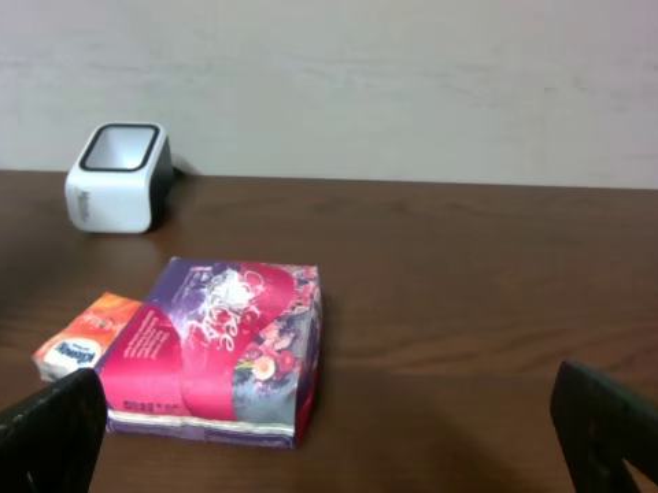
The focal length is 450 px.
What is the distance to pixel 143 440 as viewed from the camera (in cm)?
26.1

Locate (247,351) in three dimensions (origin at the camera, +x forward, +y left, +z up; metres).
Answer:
(0.245, 0.045, -0.058)

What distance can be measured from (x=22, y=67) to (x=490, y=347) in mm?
602

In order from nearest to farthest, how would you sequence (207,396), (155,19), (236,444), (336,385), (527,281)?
1. (207,396)
2. (236,444)
3. (336,385)
4. (527,281)
5. (155,19)

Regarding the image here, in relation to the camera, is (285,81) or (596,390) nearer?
(596,390)

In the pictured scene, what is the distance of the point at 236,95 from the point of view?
54.0 centimetres

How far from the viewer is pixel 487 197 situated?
55.8 centimetres

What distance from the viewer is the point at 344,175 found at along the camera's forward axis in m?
0.593

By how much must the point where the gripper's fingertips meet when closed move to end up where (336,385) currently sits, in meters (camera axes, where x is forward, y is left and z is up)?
(0.205, -0.007, -0.059)

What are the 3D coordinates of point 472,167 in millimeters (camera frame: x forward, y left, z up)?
(585, -187, 103)

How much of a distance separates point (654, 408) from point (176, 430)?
23.4 cm

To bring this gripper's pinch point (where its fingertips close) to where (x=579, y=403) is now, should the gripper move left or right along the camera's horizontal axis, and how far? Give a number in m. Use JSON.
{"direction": "right", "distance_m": 0.050}

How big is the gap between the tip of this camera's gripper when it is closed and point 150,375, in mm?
170

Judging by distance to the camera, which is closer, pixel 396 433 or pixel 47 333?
pixel 396 433

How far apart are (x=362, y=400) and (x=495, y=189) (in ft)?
1.277

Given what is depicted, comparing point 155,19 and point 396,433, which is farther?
point 155,19

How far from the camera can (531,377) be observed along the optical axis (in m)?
0.310

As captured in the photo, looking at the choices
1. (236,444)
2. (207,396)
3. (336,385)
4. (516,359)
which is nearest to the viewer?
(207,396)

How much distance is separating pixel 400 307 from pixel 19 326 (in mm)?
303

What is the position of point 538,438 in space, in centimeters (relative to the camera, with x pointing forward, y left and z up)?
(26.8, -12.6, -11.6)

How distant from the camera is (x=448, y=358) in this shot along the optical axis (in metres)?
0.323

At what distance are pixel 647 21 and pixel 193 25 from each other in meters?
0.509

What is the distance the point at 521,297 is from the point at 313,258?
19.0 cm

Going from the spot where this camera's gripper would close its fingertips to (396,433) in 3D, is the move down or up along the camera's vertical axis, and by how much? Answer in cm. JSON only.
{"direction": "down", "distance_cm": 7.9}

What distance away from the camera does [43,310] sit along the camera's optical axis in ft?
1.173

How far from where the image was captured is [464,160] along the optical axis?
0.581 m

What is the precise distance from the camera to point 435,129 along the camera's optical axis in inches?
22.05
